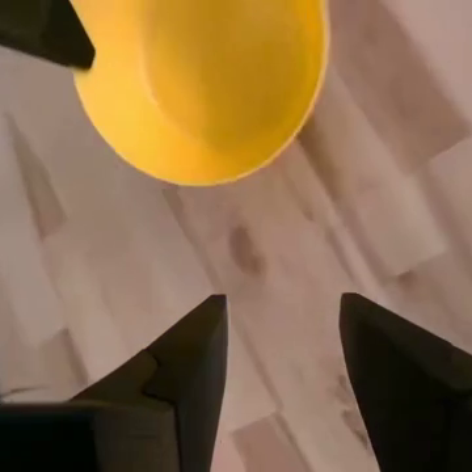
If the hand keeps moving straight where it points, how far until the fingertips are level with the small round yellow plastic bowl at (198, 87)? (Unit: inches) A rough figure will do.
6
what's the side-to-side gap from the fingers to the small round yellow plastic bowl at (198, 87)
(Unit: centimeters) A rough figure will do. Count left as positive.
+4
